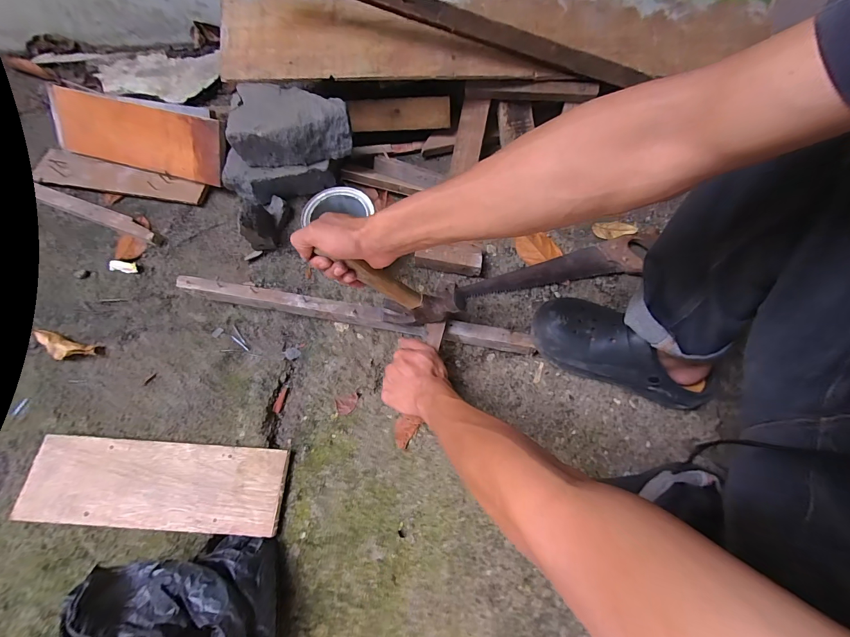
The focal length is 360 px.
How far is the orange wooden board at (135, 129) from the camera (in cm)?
68.4
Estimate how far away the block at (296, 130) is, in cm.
62.7
